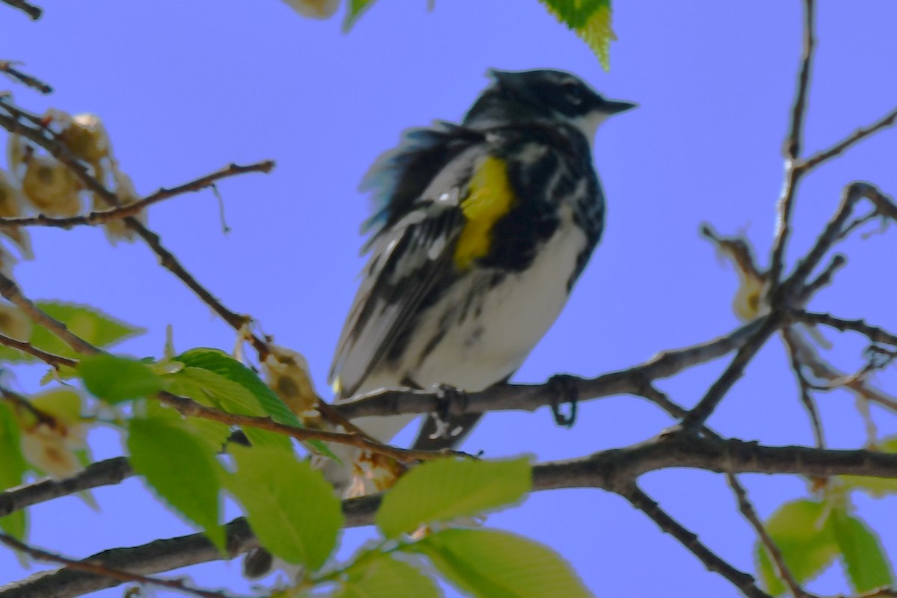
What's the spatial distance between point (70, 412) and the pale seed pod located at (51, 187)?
About 10.2 centimetres.
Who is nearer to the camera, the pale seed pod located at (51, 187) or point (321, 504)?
Point (321, 504).
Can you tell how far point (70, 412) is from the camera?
About 38.5 centimetres.
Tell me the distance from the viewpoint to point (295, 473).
About 36.6 centimetres.
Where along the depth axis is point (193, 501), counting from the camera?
About 36.6 centimetres.
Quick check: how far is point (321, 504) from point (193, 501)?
About 2.8 centimetres.
